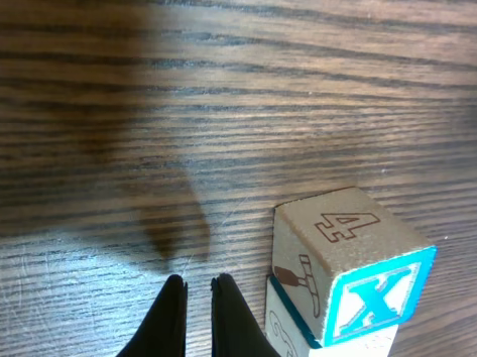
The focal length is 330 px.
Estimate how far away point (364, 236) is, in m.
0.09
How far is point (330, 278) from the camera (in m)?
0.08
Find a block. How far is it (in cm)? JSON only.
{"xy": [353, 259], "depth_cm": 8.0}
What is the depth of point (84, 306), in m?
0.10
